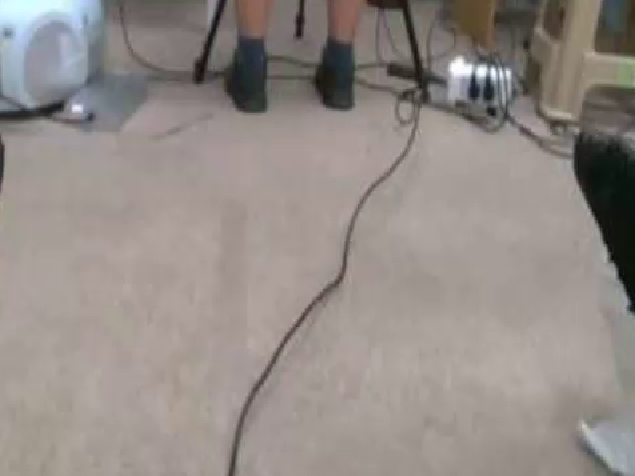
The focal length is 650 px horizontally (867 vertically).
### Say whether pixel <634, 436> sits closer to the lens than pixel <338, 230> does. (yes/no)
Yes

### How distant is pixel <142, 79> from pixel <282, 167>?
Around 1.8 ft

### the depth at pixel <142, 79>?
Around 5.8 ft

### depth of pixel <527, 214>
Around 4.7 ft

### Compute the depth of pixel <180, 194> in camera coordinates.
Around 4.3 ft

